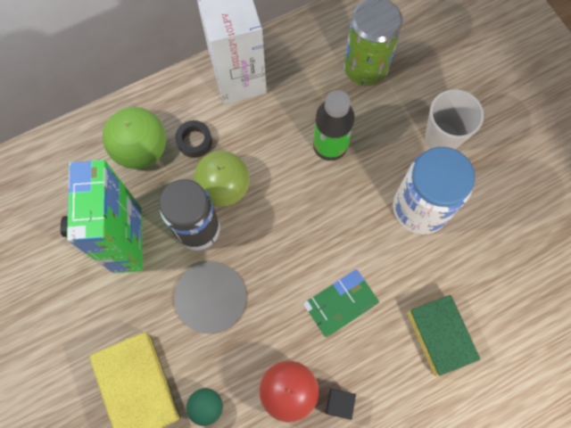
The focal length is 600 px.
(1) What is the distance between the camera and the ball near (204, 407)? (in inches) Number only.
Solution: 27.9
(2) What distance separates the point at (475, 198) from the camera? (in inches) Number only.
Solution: 32.7
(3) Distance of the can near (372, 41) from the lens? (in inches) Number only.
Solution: 30.2
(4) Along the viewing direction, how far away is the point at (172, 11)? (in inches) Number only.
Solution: 45.0
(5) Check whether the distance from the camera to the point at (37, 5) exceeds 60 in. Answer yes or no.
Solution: no
